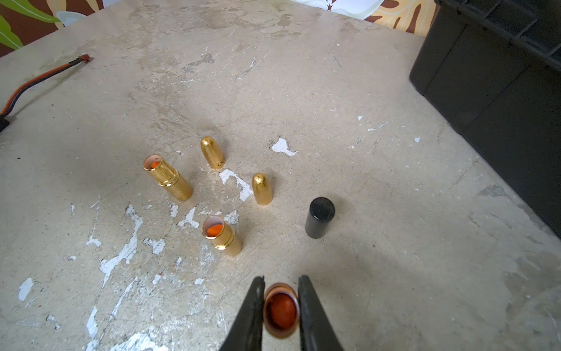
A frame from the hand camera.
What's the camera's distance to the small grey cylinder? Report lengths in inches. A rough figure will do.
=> 6
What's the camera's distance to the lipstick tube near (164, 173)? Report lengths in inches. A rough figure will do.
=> 7
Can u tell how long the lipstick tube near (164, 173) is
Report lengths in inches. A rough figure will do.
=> 2
